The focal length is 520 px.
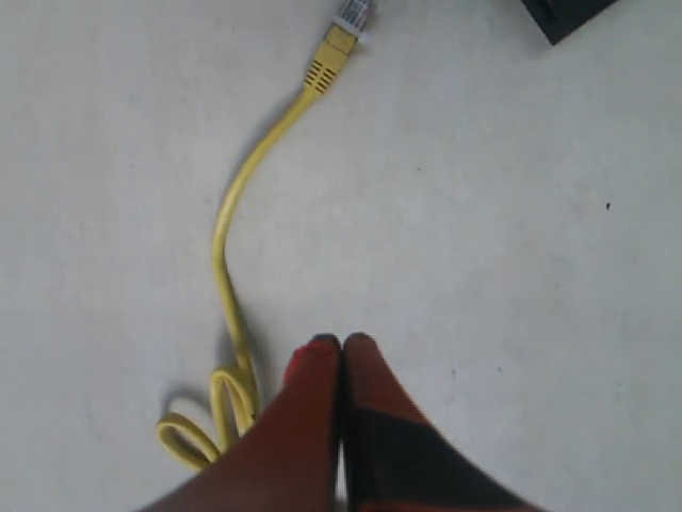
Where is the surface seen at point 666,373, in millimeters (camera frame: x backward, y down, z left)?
(-206, 55, -127)

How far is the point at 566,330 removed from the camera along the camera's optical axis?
0.208 metres

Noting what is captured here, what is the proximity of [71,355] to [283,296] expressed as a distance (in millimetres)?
98

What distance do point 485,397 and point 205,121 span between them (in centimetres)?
16.0

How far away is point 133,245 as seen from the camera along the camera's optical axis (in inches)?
8.77

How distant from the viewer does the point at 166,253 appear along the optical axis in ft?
0.727

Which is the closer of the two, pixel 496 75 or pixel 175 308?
pixel 496 75

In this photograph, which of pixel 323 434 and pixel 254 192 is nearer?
pixel 323 434

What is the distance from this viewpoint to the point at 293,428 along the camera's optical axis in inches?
3.05

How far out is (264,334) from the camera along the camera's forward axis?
0.220 meters

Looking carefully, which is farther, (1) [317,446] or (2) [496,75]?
(2) [496,75]

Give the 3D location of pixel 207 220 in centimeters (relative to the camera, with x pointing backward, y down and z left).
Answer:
(-21.8, -0.5, 5.5)

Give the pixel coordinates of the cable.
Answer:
(220,246)

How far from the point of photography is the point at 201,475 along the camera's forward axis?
65 millimetres

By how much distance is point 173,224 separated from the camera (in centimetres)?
22.0

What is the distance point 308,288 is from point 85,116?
0.384 feet

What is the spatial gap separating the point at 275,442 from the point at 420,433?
21mm

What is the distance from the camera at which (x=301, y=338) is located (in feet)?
0.717
